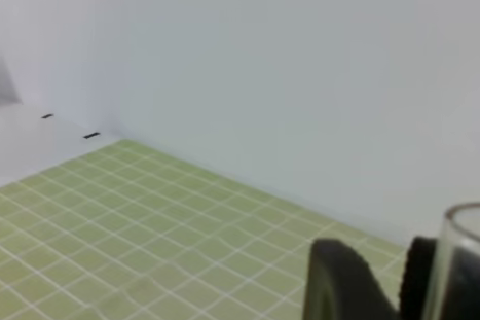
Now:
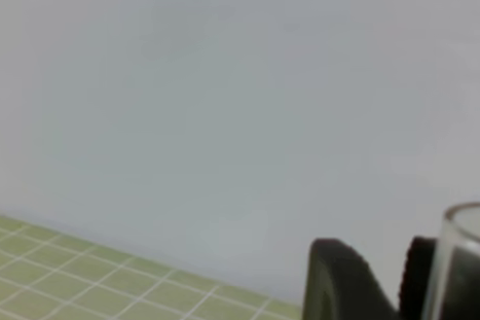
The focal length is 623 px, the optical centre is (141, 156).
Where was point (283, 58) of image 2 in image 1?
out of view
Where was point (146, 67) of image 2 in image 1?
[400, 94]
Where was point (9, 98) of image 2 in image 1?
[270, 101]
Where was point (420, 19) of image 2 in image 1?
out of view
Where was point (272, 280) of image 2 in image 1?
out of view
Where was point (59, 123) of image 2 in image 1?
[312, 126]
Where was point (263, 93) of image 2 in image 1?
out of view
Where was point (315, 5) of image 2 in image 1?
out of view
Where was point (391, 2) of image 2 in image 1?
out of view
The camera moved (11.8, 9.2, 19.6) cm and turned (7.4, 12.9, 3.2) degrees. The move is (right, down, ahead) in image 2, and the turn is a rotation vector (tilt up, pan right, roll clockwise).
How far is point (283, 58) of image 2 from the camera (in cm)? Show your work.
In image 1: out of view, so can't triangulate
Depth ≈ 48.4 cm
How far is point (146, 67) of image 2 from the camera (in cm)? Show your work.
In image 1: (400, 94)
Lens distortion: small
With the camera's turn undone = (400, 94) rotated by (-7.4, -12.9, -3.2) degrees = (245, 167)
Shift in y = 167 - 67 = 100 px
Pixels from centre = 167 - 156 = 11 px
Depth = (focal length × move down - pixels from centre × move ahead) / shift = (623 × 9.2 - 11 × 19.6) / 100 = (5731.6 - 215.6) / 100 = 5516 / 100 = 55.2 cm
